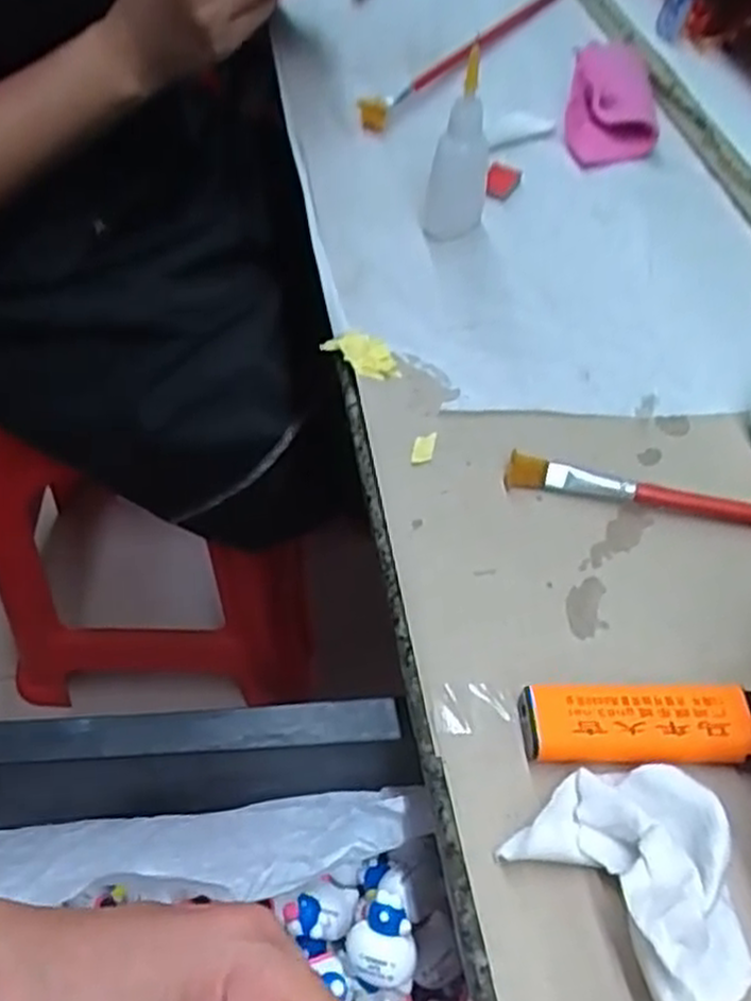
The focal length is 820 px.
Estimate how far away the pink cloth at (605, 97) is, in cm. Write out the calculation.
Endpoints: (608, 42), (608, 165)
Actual size ≈ 7.5 cm
Apparent size = 165 - 42 = 123 px
Distance from the camera = focal length * actual size / apparent size = 820 * 7.5 / 123 = 50.0 cm
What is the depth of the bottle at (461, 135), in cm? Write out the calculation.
Endpoints: (477, 45), (440, 242)
Actual size ≈ 10.1 cm
Apparent size = sqrt((477 - 440)^2 + (242 - 45)^2) = 200 px
Distance from the camera = focal length * actual size / apparent size = 820 * 10.1 / 200 = 41.4 cm
